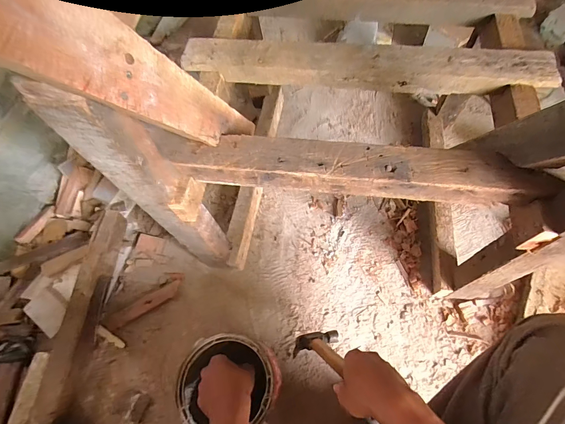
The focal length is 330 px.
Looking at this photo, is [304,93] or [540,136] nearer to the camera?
[540,136]

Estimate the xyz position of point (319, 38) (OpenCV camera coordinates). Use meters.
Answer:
(0.126, -0.573, 1.070)

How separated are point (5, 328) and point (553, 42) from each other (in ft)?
5.377

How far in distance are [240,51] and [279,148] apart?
208 millimetres

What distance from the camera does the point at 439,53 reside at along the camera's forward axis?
487mm

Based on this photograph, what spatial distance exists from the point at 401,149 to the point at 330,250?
373 millimetres

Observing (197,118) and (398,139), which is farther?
(398,139)

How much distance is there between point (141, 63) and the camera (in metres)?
0.284

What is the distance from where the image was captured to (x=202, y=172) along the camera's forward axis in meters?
0.454

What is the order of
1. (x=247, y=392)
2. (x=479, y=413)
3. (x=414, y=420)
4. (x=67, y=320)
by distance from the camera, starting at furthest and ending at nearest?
(x=67, y=320) → (x=247, y=392) → (x=479, y=413) → (x=414, y=420)

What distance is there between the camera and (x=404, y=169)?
16.02 inches

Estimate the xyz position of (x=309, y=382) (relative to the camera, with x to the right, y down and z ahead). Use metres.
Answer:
(0.056, 0.330, 0.632)

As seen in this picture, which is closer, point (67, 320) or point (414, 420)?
point (414, 420)

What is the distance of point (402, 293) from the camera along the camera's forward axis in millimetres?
693

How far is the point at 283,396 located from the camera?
62.0cm

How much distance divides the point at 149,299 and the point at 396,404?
21.11 inches

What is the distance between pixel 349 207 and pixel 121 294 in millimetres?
551

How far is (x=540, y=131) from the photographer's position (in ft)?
1.072

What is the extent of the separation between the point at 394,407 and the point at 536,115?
0.345 metres

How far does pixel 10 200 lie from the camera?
0.792 metres

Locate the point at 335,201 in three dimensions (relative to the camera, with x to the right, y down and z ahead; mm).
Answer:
(135, -25, 803)

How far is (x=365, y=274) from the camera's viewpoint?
71.7 cm

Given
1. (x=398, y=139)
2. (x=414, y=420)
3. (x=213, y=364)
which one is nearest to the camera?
(x=414, y=420)
